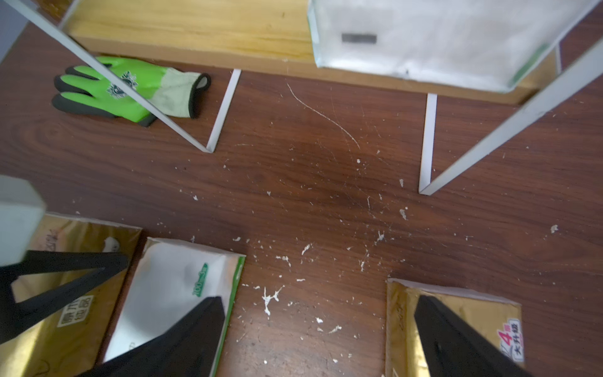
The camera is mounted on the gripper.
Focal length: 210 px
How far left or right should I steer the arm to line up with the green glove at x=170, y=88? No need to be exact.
Left: 22 centimetres
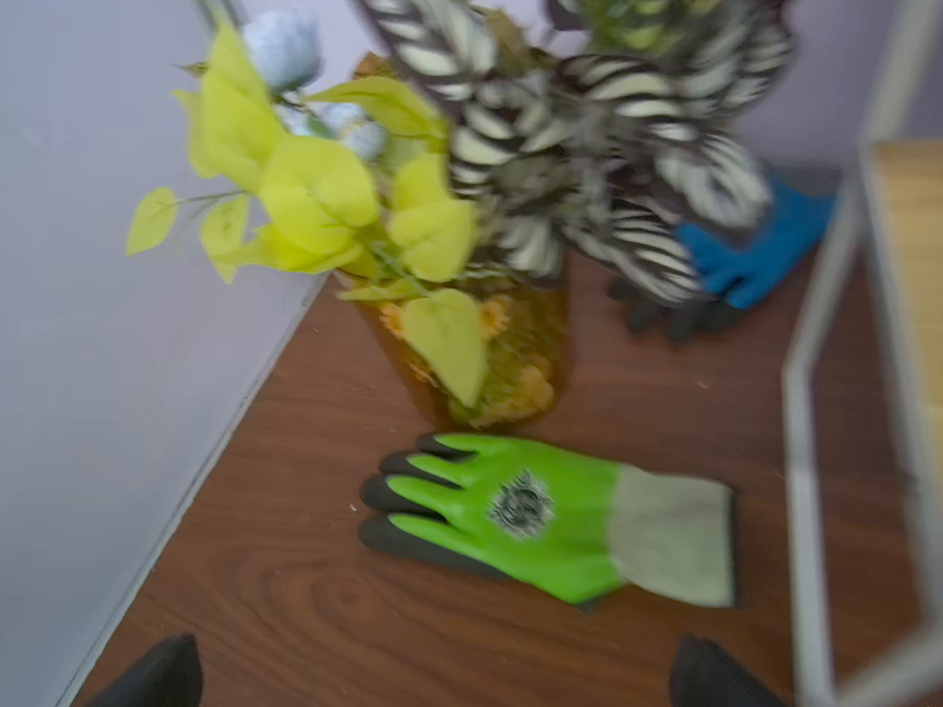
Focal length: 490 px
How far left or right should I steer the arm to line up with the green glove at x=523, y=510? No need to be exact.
Right: 7 centimetres
